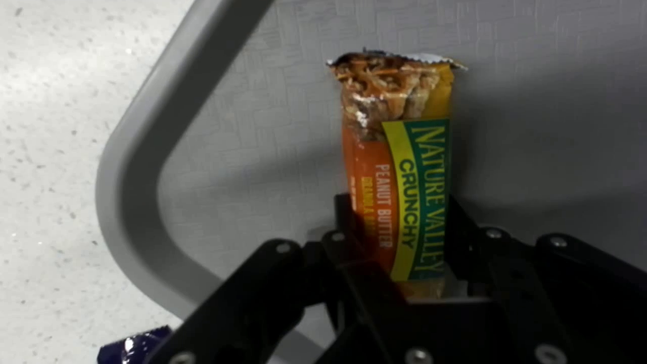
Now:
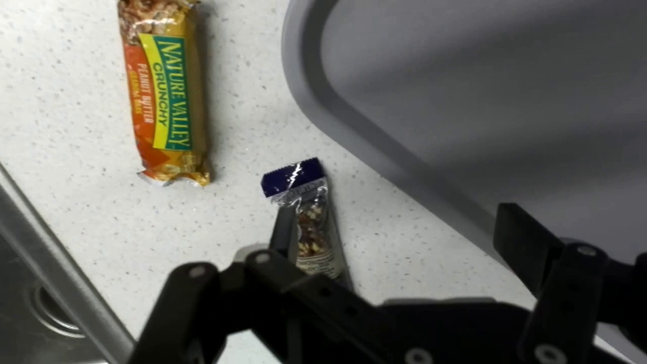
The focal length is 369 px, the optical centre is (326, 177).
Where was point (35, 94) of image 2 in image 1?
out of view
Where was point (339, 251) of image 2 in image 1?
out of view
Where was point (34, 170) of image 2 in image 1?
out of view
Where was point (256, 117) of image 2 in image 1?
[88, 277]
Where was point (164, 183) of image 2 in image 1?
out of view
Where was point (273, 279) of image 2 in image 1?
on the gripper
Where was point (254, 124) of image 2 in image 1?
[86, 285]
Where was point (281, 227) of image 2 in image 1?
on the gripper
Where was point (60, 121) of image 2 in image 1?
out of view
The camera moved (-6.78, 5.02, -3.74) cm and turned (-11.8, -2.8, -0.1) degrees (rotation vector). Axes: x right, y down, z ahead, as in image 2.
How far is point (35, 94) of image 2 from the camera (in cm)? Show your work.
Match in image 1: out of view, so can't triangulate
Depth by eye ≈ 24.5 cm
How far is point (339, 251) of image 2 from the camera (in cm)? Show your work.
Match in image 1: out of view, so can't triangulate
Depth by eye ≈ 27.7 cm
